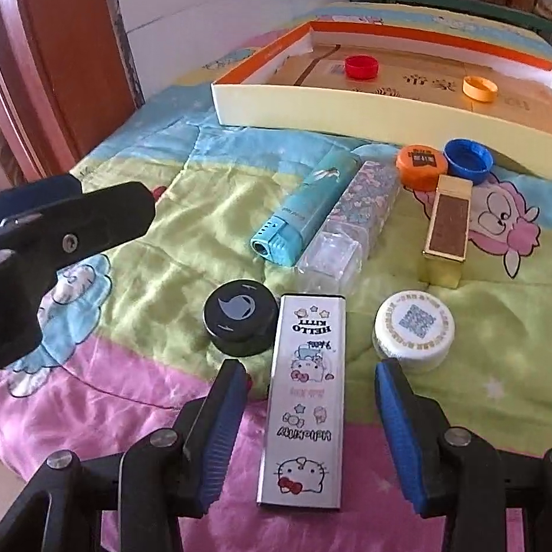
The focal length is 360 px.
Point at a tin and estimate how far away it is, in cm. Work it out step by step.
Pixel: (306, 399)
Edges: (268, 399), (343, 403)
Size in pixels = √((343 - 268)² + (403 - 399)²) = 75 px
Real size ≈ 2.4 cm
Depth = focal length × real size / size in pixels = 360 × 2.4 / 75 = 11.5 cm
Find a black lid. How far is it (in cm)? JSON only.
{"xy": [239, 316], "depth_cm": 13.3}
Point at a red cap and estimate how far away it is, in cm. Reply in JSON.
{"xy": [361, 67], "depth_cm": 27.2}
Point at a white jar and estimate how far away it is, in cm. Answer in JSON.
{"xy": [414, 331], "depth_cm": 12.4}
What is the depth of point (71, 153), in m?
0.249
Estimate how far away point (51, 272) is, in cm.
7.5
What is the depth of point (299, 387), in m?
0.115
